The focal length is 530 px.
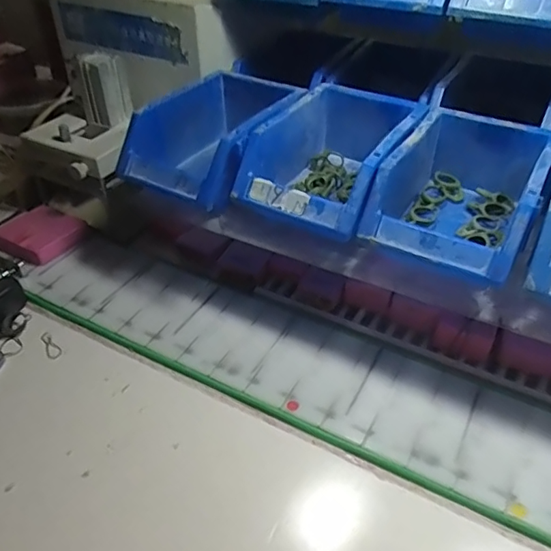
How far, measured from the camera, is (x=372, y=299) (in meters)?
0.576

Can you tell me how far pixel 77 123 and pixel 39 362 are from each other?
32.1 cm

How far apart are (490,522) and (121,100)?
0.594m

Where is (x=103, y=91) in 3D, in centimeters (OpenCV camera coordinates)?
(-20.7, -22.1, 63.2)

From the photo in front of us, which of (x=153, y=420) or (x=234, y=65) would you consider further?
(x=234, y=65)

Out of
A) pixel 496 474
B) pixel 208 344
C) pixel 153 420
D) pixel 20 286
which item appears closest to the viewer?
pixel 496 474

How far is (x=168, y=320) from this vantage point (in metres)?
0.546

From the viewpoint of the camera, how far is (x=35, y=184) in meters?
0.745

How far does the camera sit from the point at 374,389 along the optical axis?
18.81 inches

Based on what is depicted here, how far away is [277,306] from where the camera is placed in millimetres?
575

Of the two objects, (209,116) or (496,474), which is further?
(209,116)

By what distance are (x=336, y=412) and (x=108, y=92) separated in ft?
1.512

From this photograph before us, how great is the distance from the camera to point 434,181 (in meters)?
0.535

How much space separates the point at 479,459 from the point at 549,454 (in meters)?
0.059

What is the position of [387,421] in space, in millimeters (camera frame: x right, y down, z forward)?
(97, 125, 453)

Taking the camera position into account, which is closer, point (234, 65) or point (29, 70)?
point (234, 65)

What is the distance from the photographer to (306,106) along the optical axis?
0.538 metres

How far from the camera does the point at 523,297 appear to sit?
0.423 meters

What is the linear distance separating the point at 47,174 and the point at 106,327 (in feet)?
0.992

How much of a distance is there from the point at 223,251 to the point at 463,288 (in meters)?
0.286

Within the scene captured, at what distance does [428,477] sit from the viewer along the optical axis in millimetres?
418

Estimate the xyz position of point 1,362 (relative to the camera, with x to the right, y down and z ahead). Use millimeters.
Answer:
(-266, 84, 510)

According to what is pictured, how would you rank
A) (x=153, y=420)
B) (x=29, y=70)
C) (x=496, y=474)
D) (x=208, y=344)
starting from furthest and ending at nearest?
(x=29, y=70) > (x=208, y=344) > (x=153, y=420) > (x=496, y=474)
